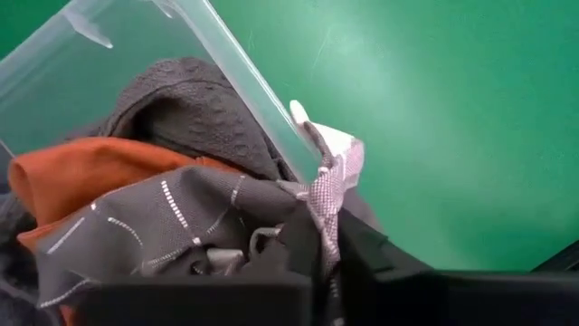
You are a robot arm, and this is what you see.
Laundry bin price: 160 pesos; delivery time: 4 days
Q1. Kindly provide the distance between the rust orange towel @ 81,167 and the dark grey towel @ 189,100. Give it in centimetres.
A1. 5.2 centimeters

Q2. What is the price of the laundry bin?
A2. The laundry bin costs 160 pesos.

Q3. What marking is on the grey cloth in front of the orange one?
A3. Thin white broken lines

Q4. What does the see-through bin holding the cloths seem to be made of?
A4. It seems to be made of clear plastic.

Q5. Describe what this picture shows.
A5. A gripper is at a clear plastic bin of grey and orange cloths on a green surface, with a pale checked cloth hanging over the bin's edge.

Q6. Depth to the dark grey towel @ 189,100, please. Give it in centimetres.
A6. 13.0 centimeters

